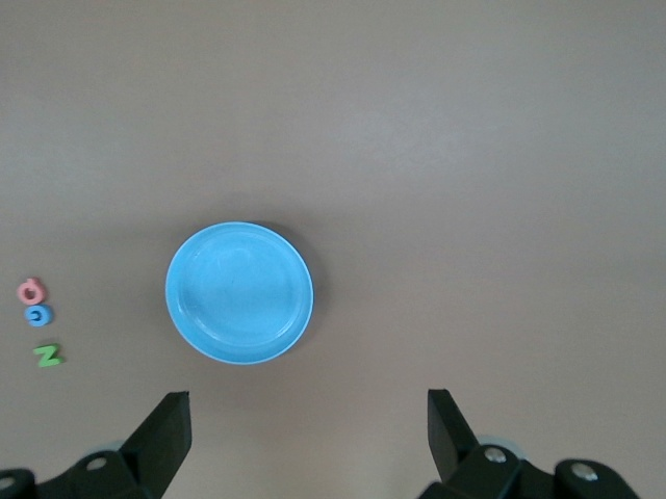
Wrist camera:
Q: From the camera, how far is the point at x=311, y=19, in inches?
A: 19
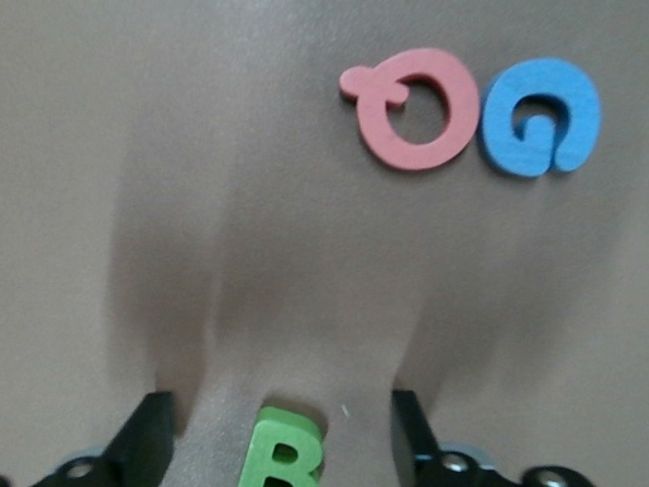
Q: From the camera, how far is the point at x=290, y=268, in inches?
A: 6
